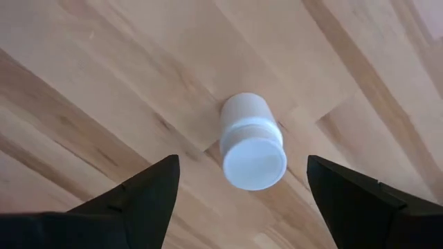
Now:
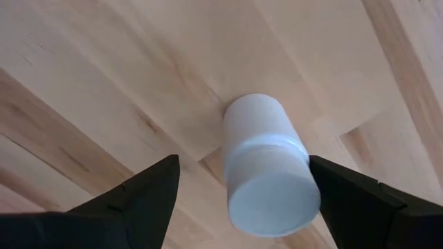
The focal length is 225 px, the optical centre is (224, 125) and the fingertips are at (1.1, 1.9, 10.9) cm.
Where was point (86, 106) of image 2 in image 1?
[115, 113]
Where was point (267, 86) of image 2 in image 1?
[251, 86]
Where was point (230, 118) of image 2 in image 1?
[225, 114]
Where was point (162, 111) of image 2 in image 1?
[172, 112]
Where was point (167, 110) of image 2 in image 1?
[176, 111]
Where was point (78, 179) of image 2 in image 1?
[109, 173]
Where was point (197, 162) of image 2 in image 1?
[203, 152]
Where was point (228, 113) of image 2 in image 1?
[223, 110]
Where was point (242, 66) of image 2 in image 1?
[230, 72]
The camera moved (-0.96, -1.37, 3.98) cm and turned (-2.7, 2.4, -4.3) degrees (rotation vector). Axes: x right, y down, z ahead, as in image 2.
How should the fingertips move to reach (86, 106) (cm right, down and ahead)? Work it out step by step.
Match in image 1: (115, 113)
Lens distortion: small
Corrected for the turn = (115, 113) rotated by (2.7, -2.4, 4.3) degrees = (104, 93)
Parallax in x = 104 - 86 = 18 px
Pixels from centre = 104 - 224 = -120 px
Depth = (focal length · move right - pixels from centre · move ahead) / parallax = (225 · (-0.96) - (-120) · 3.98) / 18 = (-216 - (-477.6)) / 18 = 261.6 / 18 = 14.5 cm
Right of the camera = (x - centre x) · depth / focal length = (86 - 224) · 14.5 / 225 = -8.9 cm
Down from the camera = (y - centre y) · depth / focal length = (106 - 125) · 14.5 / 225 = -1.2 cm
Offset = (right, down, depth) - fingertips = (-8.9, -1.2, 14.5) - (1.1, 1.9, 10.9) = (-10.0, -3.1, 3.6) cm
Between the fingers? no
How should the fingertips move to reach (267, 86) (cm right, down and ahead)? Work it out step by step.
Match in image 1: (251, 86)
Lens distortion: small
Corrected for the turn = (251, 86) rotated by (2.7, -2.4, 4.3) degrees = (245, 77)
Parallax in x = 245 - 267 = -22 px
Pixels from centre = 245 - 224 = 21 px
Depth = (focal length · move right - pixels from centre · move ahead) / parallax = (225 · (-0.96) - 21 · 3.98) / (-22) = (-216 - 83.58) / (-22) = -299.58 / (-22) = 13.6 cm
Right of the camera = (x - centre x) · depth / focal length = (267 - 224) · 13.6 / 225 = 2.6 cm
Down from the camera = (y - centre y) · depth / focal length = (86 - 125) · 13.6 / 225 = -2.4 cm
Offset = (right, down, depth) - fingertips = (2.6, -2.4, 13.6) - (1.1, 1.9, 10.9) = (1.5, -4.3, 2.7) cm
Between the fingers? no
